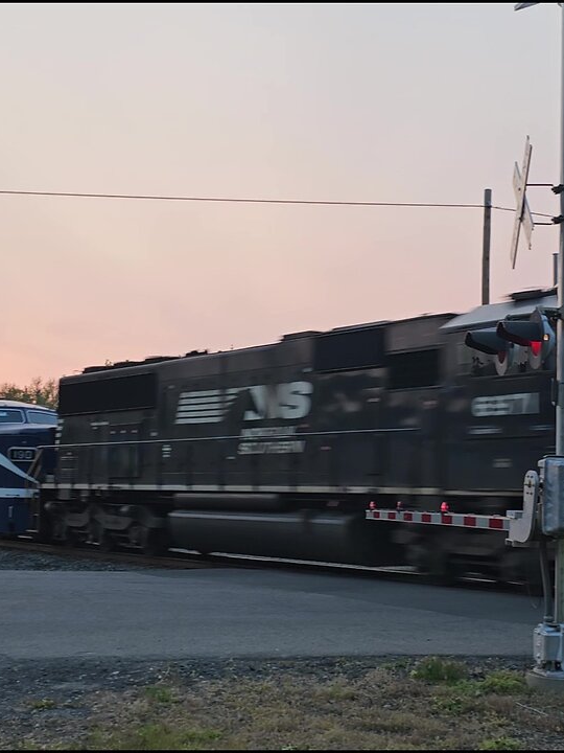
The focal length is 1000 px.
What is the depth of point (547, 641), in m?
6.641
